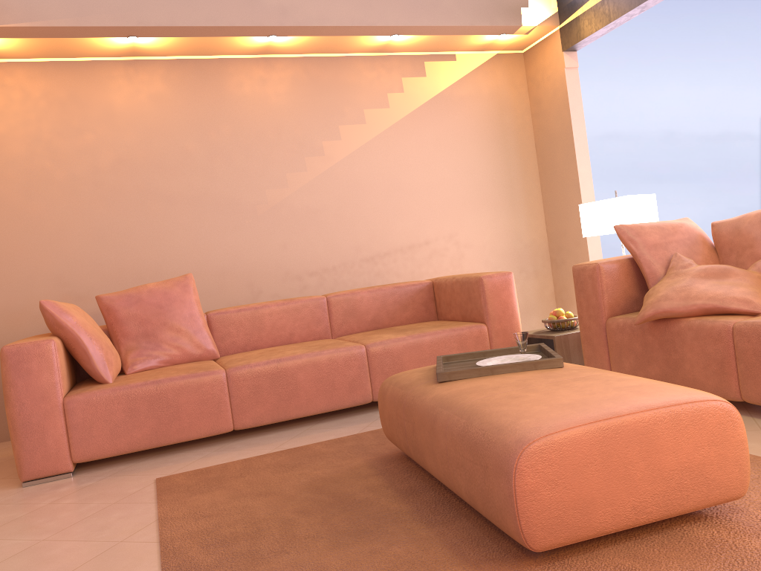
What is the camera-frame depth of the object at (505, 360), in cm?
243.3
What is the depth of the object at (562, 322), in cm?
396.5
